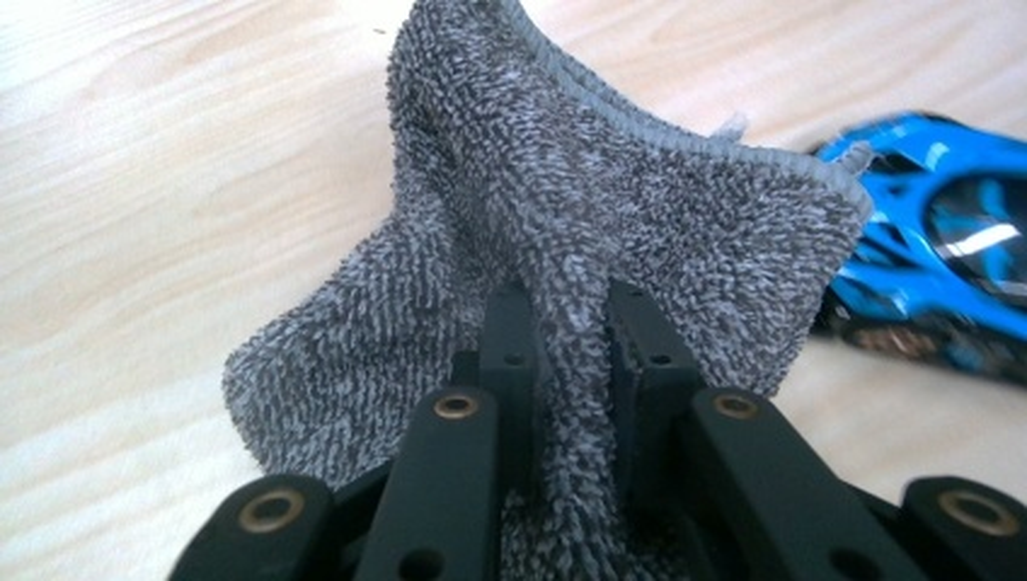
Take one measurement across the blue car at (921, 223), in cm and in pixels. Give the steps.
Real size ≈ 6.8 cm
Opposite edges: (921, 114), (921, 359)
Size in pixels = 359 - 114 = 245 px
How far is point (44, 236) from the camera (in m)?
0.16
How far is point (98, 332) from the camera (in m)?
0.15
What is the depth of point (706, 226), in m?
0.11
